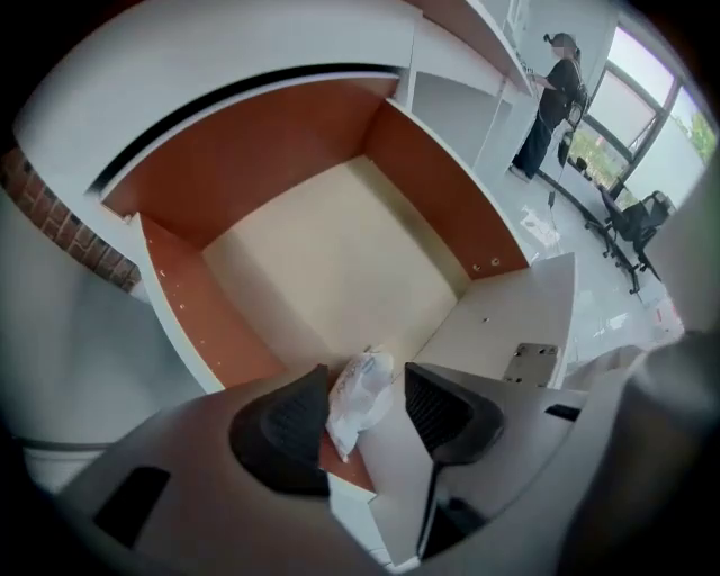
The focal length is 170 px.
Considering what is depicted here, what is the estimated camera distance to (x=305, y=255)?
0.209 metres

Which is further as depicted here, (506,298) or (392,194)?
(392,194)

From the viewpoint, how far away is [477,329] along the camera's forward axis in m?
0.164

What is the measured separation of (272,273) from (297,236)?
2.27 inches

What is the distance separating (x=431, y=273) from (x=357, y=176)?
0.615ft

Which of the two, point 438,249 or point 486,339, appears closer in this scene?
point 486,339

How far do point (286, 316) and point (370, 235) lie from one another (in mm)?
153

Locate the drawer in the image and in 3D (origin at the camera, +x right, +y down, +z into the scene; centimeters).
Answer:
[338, 259], at (-3.0, -3.4, 21.6)

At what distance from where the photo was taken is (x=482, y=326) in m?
0.161

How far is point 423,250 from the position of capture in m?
0.240

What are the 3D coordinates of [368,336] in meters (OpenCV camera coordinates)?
(0.009, 0.066, 0.211)

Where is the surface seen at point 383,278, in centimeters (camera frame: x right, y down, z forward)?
(2.9, -1.0, 22.4)

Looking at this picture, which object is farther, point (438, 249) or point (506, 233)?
point (438, 249)

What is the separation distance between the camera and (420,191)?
221mm

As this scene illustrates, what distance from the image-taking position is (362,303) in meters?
0.215

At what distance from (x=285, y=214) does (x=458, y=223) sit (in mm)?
237

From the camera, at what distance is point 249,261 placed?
0.195m

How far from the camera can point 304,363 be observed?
191mm

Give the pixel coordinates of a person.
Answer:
(554, 100)
